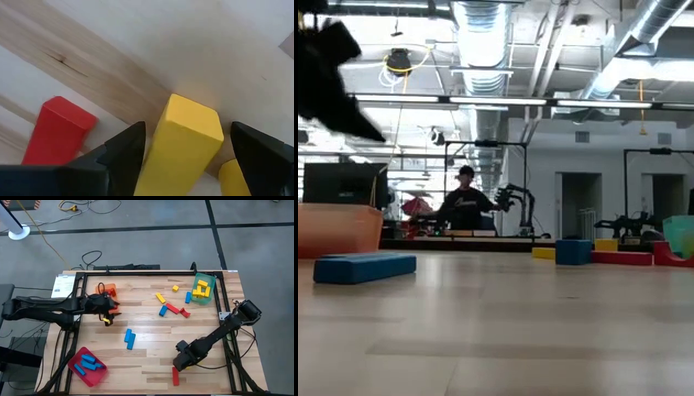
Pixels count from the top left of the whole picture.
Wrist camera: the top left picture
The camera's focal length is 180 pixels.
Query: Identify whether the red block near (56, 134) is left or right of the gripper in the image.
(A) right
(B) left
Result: (B)
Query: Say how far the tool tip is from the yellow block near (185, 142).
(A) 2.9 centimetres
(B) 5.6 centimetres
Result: (A)
